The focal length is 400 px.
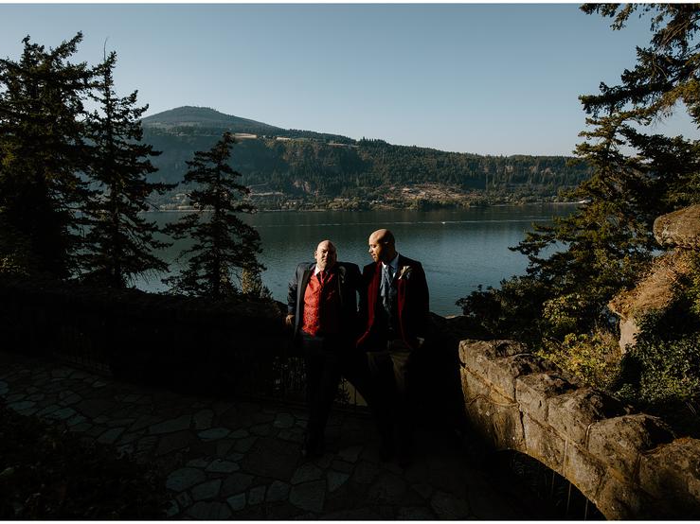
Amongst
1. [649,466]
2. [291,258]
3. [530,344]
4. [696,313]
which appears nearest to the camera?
[649,466]

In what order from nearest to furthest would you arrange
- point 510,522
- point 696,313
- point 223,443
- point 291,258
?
point 510,522 < point 223,443 < point 696,313 < point 291,258

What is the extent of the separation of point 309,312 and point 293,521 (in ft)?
5.43

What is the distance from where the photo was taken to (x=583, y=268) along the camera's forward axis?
20.0 metres

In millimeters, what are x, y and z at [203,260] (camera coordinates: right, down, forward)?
(-7505, -68, 20235)

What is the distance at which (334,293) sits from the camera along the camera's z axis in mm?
3626

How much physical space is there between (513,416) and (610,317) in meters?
19.7

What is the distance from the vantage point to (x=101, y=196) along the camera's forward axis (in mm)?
18514

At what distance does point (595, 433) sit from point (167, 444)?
381 cm

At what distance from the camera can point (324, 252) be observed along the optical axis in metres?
3.57

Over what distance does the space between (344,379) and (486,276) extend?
51.7 metres

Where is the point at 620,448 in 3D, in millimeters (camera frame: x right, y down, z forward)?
(1625, 1122, 2394)

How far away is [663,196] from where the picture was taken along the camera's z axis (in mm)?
18057

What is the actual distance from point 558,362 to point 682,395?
13.9 feet

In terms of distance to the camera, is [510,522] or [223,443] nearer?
[510,522]

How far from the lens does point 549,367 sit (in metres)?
3.35

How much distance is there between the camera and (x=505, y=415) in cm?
327

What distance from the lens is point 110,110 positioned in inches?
695

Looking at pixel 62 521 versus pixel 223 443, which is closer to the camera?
pixel 62 521

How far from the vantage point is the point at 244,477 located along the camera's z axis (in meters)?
3.53

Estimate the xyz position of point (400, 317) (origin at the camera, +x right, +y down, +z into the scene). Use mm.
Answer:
(445, 492, 3521)

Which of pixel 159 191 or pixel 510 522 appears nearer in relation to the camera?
pixel 510 522

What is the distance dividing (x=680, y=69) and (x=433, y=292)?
3487cm
